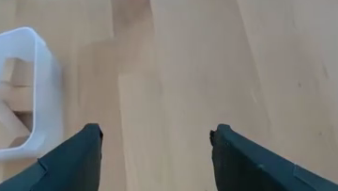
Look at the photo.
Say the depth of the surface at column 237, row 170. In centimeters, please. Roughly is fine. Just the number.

9

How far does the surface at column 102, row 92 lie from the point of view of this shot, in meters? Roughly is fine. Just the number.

0.33

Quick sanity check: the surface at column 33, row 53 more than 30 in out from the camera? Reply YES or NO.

NO

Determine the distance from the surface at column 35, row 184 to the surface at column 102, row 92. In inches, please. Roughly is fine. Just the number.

11

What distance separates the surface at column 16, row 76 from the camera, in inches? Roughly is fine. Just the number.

13

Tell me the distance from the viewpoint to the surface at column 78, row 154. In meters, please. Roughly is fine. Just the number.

0.08

